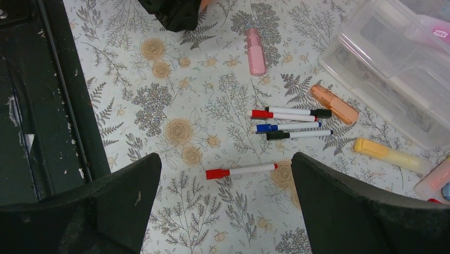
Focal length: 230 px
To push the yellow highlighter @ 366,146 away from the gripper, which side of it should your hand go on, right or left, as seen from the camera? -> left
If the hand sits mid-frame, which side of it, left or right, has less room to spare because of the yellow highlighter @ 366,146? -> right
